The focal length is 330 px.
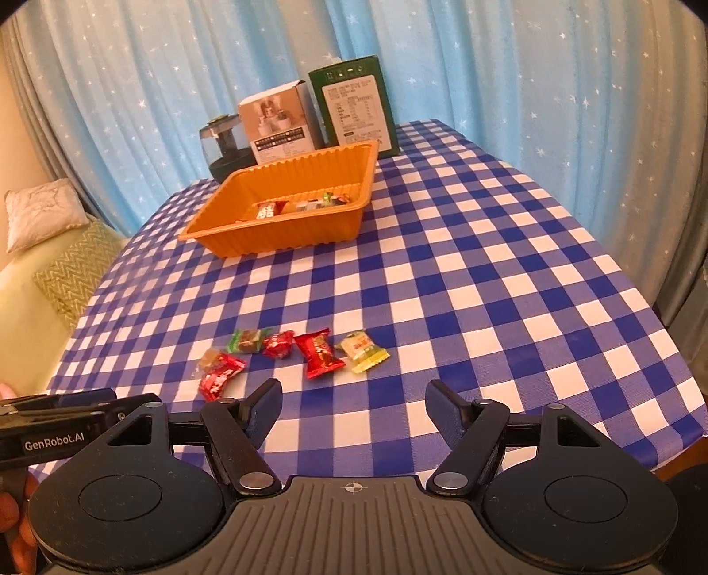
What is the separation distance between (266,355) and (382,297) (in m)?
0.123

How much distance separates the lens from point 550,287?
0.275m

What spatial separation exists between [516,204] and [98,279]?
1427mm

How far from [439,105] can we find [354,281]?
67.4 centimetres

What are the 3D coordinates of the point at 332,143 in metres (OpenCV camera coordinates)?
(-0.039, -0.300, 0.560)

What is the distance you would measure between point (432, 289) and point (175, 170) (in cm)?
115.9

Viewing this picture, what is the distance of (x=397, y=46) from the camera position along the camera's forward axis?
0.631 metres

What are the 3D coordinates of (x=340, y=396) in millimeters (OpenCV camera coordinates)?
(-11, 72, 254)

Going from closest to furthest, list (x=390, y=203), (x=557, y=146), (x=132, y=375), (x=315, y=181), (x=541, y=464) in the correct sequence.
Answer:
(x=541, y=464) → (x=132, y=375) → (x=390, y=203) → (x=315, y=181) → (x=557, y=146)

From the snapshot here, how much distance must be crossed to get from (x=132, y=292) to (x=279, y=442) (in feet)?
1.381

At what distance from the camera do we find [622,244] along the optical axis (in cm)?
91.1

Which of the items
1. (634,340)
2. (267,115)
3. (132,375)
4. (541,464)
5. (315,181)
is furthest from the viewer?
(267,115)

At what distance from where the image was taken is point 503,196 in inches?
15.94

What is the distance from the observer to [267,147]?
0.633m

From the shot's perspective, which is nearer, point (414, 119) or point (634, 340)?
point (634, 340)

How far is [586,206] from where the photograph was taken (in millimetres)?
831

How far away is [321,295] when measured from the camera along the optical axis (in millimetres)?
349

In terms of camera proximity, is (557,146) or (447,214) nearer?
(447,214)

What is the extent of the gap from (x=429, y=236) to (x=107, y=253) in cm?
136.1

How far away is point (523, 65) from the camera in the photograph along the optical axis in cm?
59.7

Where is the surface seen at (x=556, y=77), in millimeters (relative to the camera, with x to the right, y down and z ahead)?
(525, -590, 578)

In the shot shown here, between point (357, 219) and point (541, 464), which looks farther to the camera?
point (357, 219)

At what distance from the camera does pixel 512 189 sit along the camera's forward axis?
0.413 metres
